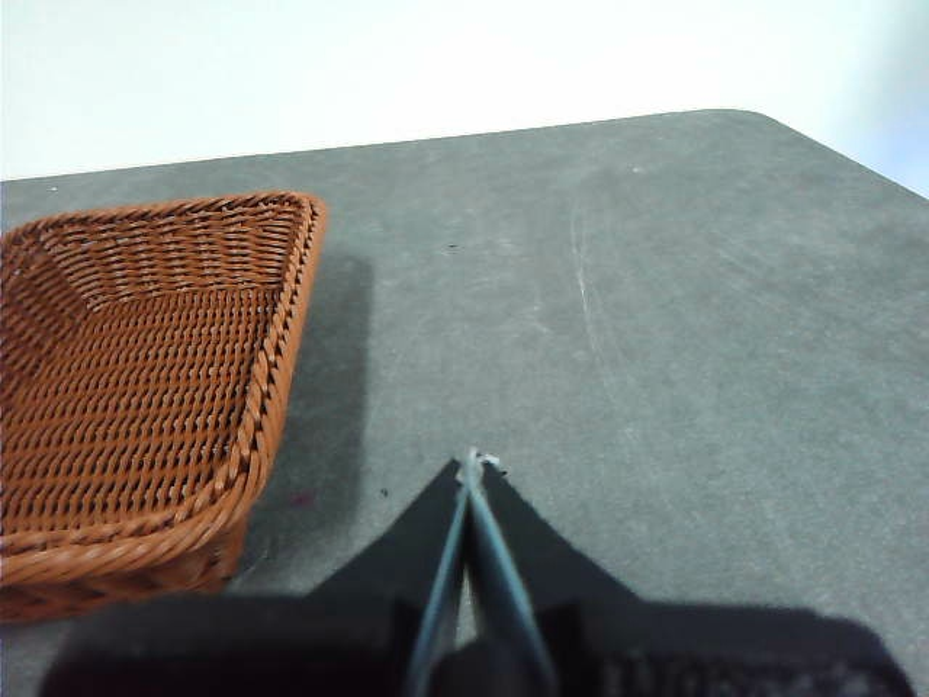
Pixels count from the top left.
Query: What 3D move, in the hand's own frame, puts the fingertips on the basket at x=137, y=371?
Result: Left: 18.3 centimeters, down: 6.9 centimeters, forward: 21.2 centimeters
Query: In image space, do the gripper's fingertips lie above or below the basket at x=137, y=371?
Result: Below
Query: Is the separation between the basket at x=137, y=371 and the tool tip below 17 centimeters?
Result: No
